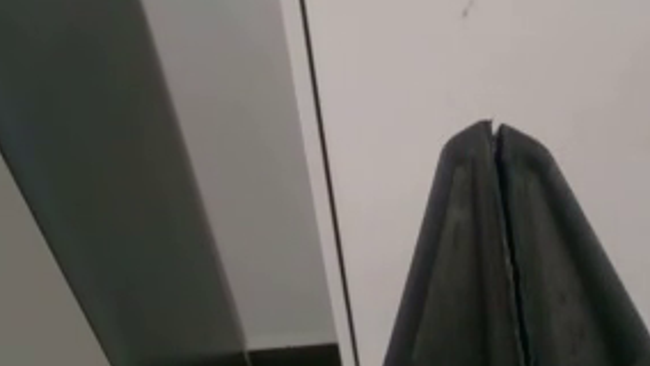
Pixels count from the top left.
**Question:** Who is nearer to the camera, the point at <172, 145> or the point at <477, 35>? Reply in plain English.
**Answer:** Comparing the point at <172, 145> and the point at <477, 35>, the smaller distance from the camera belongs to the point at <477, 35>.

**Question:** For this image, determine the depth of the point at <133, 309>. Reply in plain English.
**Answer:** The picture puts the point at <133, 309> at a depth of 678 millimetres.

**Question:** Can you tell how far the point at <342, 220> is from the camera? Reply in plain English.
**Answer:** The z-distance from the camera to the point at <342, 220> is 527 millimetres.

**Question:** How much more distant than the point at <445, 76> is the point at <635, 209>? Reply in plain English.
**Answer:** Depth-wise, the point at <635, 209> exceeds the point at <445, 76> by 71 millimetres.

